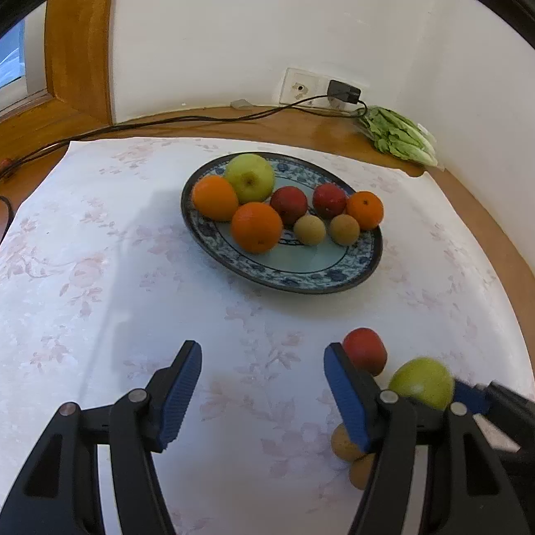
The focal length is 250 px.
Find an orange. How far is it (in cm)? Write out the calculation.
Location: (256, 225)
Edges: (238, 208), (274, 245)
Apparent span = √((274 - 238)² + (245 - 208)²) = 52 px
Actual span ≈ 3.5 cm
Depth = focal length · actual span / apparent span = 250 · 3.5 / 52 = 16.8 cm
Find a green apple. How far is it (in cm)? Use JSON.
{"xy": [250, 173], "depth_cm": 18.3}
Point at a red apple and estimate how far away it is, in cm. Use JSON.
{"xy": [288, 201], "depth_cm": 18.9}
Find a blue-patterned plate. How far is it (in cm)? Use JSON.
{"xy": [327, 268], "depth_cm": 18.9}
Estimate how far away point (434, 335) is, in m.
0.182
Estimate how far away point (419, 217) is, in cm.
28.1
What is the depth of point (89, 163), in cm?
22.3
